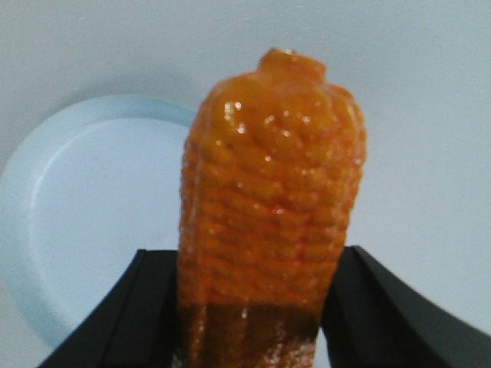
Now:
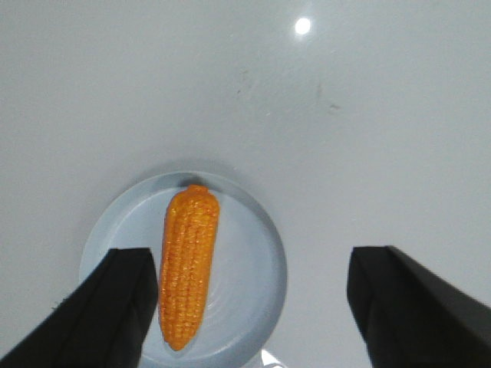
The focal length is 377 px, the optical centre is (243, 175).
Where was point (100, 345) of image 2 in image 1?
on the gripper
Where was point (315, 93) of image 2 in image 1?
out of view
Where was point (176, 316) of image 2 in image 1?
hidden
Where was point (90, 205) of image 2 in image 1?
[11, 137]
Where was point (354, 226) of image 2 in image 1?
[402, 164]
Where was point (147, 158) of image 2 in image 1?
[85, 63]
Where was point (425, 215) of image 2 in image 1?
out of view
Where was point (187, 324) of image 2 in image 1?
hidden
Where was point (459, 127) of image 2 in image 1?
out of view
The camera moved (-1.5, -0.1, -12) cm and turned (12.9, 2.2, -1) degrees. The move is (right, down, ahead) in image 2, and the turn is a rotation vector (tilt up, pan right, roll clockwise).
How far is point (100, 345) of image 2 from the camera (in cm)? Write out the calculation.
Same point in image 1: it moves with the camera, so can't triangulate
Estimated depth ≈ 7.3 cm
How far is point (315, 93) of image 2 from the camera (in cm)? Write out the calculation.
Same point in image 1: out of view, so can't triangulate
Estimated depth ≈ 36.4 cm
